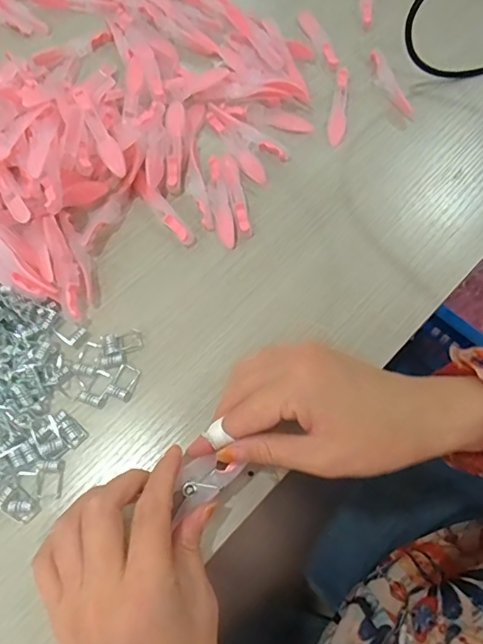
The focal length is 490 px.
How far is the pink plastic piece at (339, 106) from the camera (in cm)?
40.7
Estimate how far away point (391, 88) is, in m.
0.41
